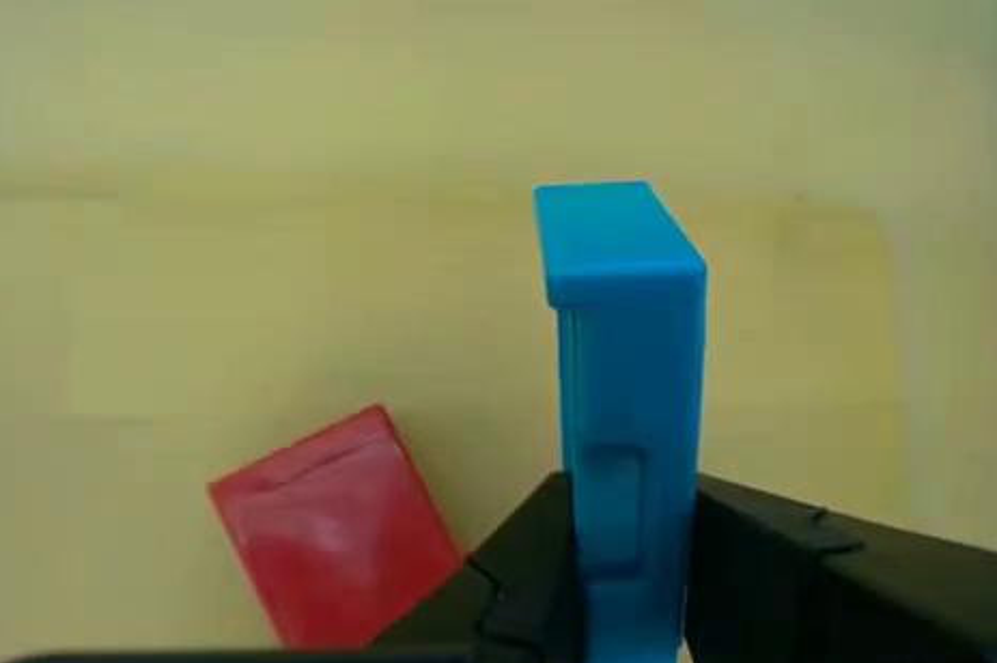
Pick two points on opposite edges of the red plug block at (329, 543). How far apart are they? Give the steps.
Physical span ≈ 3.4 cm
Opposite edges: (252, 583), (427, 495)
Span in the image = √((427 − 252)² + (583 − 495)²) = 196 px
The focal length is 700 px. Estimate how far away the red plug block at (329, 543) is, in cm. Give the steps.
Distance = focal length × physical span ÷ span in the image = 700 × 3.4 ÷ 196 = 12.1 cm
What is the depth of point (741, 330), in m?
0.157
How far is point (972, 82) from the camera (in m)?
0.173
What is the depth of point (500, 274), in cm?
15.3
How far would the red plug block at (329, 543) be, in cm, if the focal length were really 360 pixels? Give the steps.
Distance = focal length × physical span ÷ span in the image = 360 × 3.4 ÷ 196 = 6.2 cm
